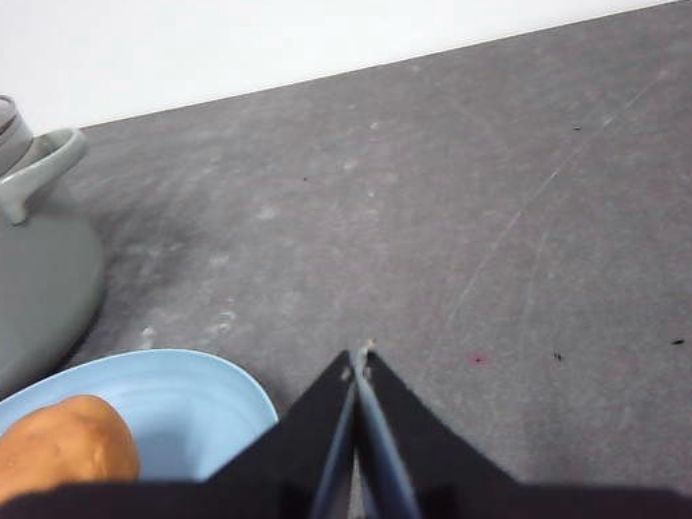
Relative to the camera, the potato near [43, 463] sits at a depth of 22.7 cm.
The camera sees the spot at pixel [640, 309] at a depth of 29.2 cm.
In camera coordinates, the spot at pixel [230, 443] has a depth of 28.6 cm.
